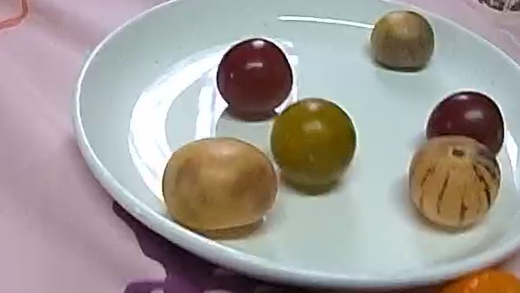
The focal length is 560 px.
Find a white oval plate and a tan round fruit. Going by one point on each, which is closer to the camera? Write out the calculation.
White oval plate: pixel (150, 97), depth ≈ 29.7 cm
Tan round fruit: pixel (220, 186), depth ≈ 21.1 cm
Comparison: 21.1 < 29.7
Closer: tan round fruit
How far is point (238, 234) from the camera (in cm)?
23.1
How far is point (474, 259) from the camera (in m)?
0.197
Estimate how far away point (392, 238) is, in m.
0.241
